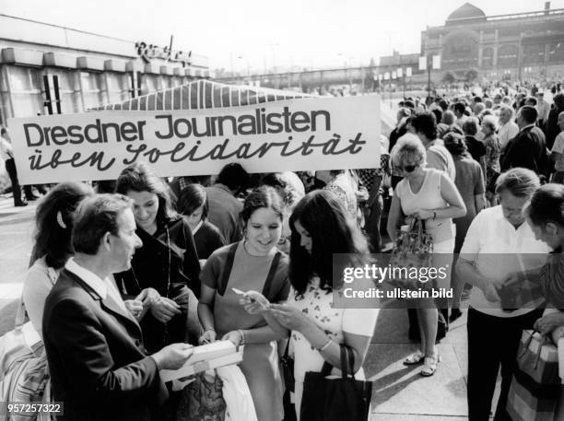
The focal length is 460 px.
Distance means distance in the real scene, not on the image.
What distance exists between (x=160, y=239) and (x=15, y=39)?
737 inches

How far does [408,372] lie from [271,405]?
1.71 m

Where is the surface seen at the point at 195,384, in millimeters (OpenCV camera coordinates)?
(-397, 802, 2127)

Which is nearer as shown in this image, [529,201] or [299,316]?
[299,316]

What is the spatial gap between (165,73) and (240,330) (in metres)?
31.6

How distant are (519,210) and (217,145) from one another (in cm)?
201

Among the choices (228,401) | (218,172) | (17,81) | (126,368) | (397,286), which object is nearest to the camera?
(126,368)

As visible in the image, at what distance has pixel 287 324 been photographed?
6.38ft

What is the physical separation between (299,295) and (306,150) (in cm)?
142

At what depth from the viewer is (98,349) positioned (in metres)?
1.63

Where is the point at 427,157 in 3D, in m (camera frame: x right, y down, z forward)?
(1.45, -0.53, 4.61)

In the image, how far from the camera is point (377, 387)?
3.48 m

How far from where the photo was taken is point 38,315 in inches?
83.4

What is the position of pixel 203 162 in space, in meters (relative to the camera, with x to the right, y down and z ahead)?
(-0.58, -0.35, 3.39)

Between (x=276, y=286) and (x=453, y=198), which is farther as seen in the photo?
(x=453, y=198)

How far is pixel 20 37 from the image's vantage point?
700 inches

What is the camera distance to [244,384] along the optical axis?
211 centimetres

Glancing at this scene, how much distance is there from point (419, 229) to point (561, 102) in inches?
279

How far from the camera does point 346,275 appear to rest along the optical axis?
1963mm

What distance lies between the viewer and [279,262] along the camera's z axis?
2424 mm

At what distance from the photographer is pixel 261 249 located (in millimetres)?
2393

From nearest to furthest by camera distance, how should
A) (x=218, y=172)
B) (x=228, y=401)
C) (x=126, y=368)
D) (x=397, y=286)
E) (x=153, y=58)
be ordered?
1. (x=126, y=368)
2. (x=228, y=401)
3. (x=218, y=172)
4. (x=397, y=286)
5. (x=153, y=58)

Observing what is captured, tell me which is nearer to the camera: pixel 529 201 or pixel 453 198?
pixel 529 201
